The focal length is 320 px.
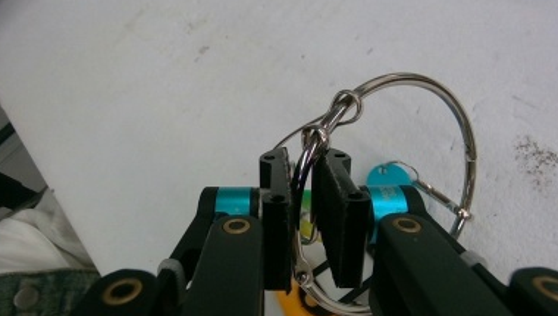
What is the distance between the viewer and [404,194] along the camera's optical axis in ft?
0.272

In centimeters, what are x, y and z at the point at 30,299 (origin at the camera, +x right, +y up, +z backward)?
(-19.5, -11.1, -24.0)

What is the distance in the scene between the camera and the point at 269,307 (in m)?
0.166

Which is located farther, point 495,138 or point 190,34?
point 190,34

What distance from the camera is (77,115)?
0.265 m

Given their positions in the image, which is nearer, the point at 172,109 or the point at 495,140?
the point at 495,140

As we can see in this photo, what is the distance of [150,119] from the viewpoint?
0.784 ft

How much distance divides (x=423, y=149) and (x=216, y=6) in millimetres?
202

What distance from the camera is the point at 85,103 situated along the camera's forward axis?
26.7 centimetres

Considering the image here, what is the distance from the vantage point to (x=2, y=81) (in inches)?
12.52

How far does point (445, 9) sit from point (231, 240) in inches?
8.39

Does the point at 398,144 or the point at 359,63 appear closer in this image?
the point at 398,144

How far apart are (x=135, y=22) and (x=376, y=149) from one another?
0.247m

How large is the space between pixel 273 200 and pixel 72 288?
0.250m

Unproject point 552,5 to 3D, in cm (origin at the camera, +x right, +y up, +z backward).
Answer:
(15.6, 8.7, -18.8)

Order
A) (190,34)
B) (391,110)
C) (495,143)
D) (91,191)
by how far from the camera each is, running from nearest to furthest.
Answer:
(495,143) → (391,110) → (91,191) → (190,34)

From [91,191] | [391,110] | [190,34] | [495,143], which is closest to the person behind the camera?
[495,143]

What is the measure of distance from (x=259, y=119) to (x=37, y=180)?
1333 millimetres

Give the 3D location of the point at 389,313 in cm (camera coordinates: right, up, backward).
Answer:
(2.3, -3.3, -6.7)

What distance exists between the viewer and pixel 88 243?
0.693ft

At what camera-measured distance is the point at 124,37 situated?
0.287 m

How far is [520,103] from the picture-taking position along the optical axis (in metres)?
0.171

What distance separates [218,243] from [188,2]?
27.5 centimetres
